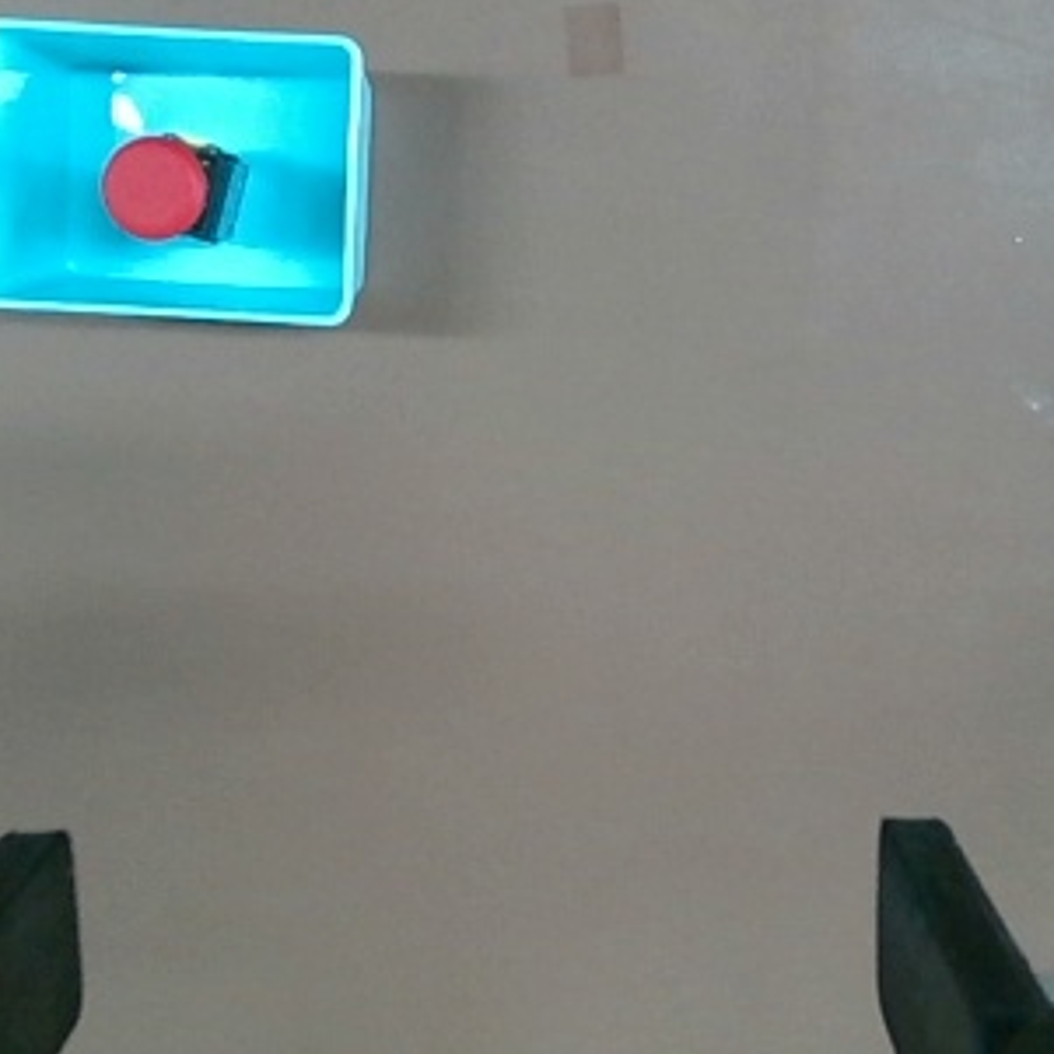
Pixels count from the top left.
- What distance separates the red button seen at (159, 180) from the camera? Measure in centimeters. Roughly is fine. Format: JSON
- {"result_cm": 50}
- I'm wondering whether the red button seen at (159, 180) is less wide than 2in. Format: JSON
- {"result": true}
